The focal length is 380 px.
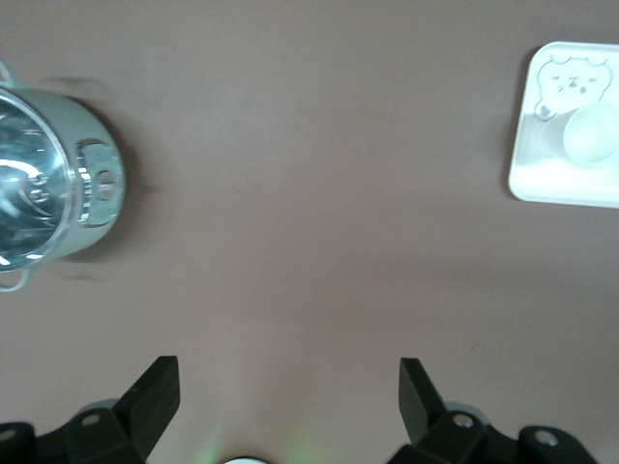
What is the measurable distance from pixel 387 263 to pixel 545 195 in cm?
25.8

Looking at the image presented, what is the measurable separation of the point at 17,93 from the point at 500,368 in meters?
0.808

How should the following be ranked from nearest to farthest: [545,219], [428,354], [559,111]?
[559,111] < [545,219] < [428,354]

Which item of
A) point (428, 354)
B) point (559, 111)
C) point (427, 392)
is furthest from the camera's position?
point (428, 354)

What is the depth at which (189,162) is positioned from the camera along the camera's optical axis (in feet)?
1.926

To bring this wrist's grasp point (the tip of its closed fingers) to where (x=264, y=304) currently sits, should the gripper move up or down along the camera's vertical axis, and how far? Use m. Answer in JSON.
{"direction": "down", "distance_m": 0.051}

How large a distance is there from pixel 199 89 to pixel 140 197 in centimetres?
19.6

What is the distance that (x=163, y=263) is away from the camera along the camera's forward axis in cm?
62.3

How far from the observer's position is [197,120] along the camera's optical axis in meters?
0.573

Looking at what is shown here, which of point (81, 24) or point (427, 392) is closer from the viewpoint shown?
point (427, 392)

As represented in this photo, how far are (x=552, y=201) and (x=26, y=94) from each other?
741 mm

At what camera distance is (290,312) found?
0.629 metres

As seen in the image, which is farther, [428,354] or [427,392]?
[428,354]

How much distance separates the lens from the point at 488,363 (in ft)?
2.059

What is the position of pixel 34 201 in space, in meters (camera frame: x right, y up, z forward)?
(-0.395, 0.049, 0.527)

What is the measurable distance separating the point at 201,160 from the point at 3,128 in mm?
267

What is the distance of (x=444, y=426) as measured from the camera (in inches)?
4.07

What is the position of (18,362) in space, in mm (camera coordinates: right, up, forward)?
(-535, -231, 677)

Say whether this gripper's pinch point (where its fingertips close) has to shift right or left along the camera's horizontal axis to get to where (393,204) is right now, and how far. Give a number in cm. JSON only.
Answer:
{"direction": "right", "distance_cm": 13.5}

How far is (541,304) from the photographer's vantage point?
60.2cm

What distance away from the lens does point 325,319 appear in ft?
2.059

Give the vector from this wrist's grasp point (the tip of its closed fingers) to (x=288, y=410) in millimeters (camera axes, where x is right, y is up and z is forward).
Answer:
(-32, -249, 502)

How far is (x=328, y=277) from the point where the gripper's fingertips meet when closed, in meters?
0.450

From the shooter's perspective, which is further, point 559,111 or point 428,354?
point 428,354

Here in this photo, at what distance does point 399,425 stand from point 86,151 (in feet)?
2.165

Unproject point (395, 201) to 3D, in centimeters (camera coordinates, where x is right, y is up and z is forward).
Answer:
(12.8, 5.4, 58.2)

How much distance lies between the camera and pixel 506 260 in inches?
23.25
